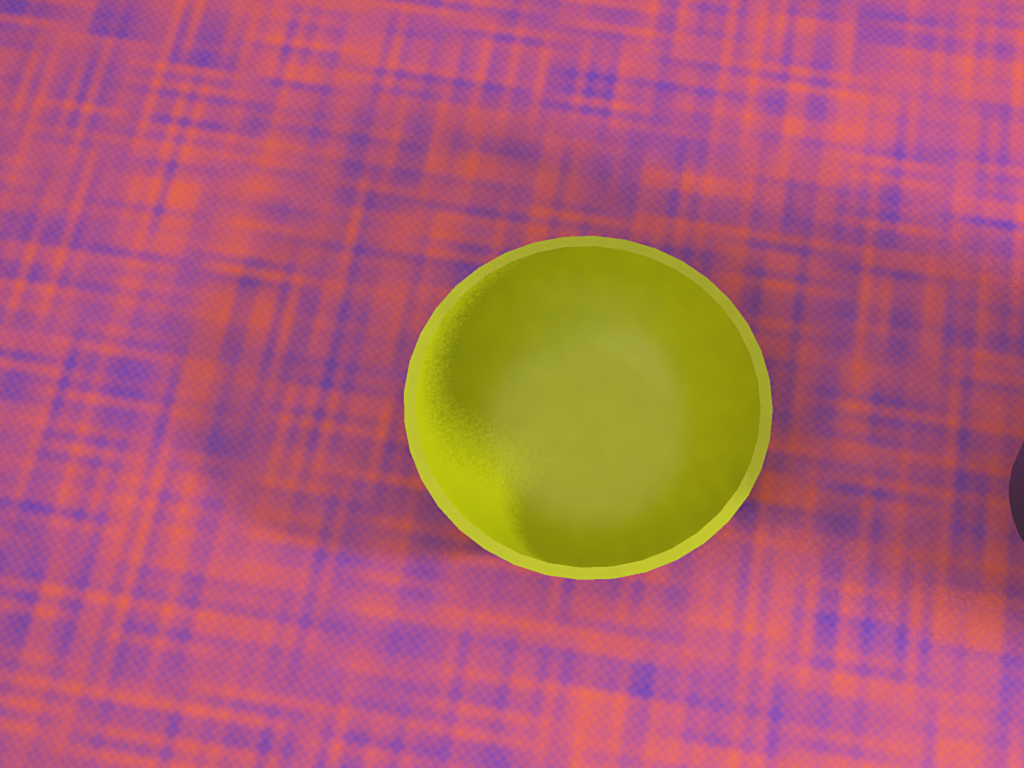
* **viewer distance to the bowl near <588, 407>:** 0.41 metres
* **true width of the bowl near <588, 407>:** 0.09 metres
